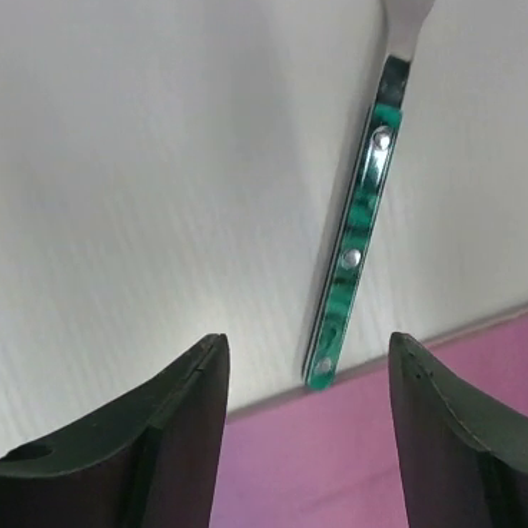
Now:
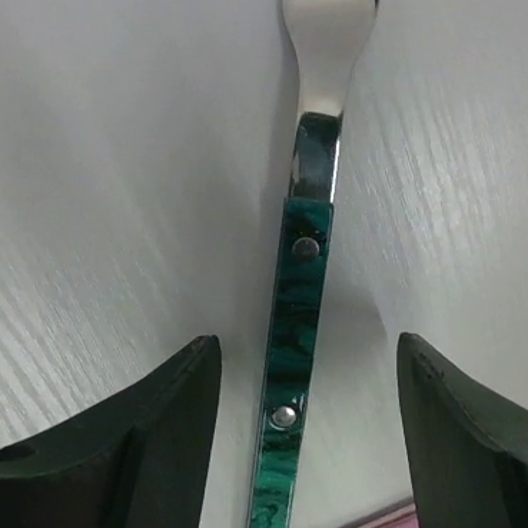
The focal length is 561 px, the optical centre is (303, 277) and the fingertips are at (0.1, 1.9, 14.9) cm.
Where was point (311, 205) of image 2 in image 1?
[388, 110]
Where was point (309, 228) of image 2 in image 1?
[386, 124]
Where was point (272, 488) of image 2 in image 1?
[335, 314]
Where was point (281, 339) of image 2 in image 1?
[358, 200]
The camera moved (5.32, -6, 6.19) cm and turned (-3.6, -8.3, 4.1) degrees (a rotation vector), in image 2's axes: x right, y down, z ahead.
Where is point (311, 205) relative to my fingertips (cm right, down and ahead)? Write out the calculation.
In image 1: (388, 110)
Lens distortion: small
With the camera's turn undone = (388, 110) rotated by (3.6, 8.3, -4.1) degrees = (462, 56)
Disparity in x = 462 - 311 = 151 px
Pixels from centre = 462 - 303 = 159 px
Depth = (focal length * move right - pixels from centre * move ahead) / disparity = (561 * 5.32 - 159 * 6.19) / 151 = (2984.52 - 984.21) / 151 = 2000.31 / 151 = 13.2 cm
Right of the camera = (x - centre x) * depth / focal length = (311 - 303) * 13.2 / 561 = 0.2 cm
Down from the camera = (y - centre y) * depth / focal length = (205 - 277) * 13.2 / 561 = -1.7 cm
Offset = (right, down, depth) - fingertips = (0.2, -1.7, 13.2) - (0.1, 1.9, 14.9) = (0.1, -3.6, -1.7) cm
Would closing now pinch that exact spot? no
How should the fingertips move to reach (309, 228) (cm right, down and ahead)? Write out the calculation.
In image 1: (386, 124)
Lens distortion: small
With the camera's turn undone = (386, 124) rotated by (3.6, 8.3, -4.1) degrees = (461, 71)
Disparity in y = 71 - 228 = -157 px
Pixels from centre = 71 - 277 = -206 px
Depth = (focal length * move down - pixels from centre * move ahead) / disparity = (561 * (-6) - (-206) * 6.19) / (-157) = (-3366 - (-1275.14)) / (-157) = -2090.86 / (-157) = 13.3 cm
Right of the camera = (x - centre x) * depth / focal length = (309 - 303) * 13.3 / 561 = 0.1 cm
Down from the camera = (y - centre y) * depth / focal length = (228 - 277) * 13.3 / 561 = -1.2 cm
Offset = (right, down, depth) - fingertips = (0.1, -1.2, 13.3) - (0.1, 1.9, 14.9) = (0.0, -3.1, -1.6) cm
Would closing now pinch that exact spot? no
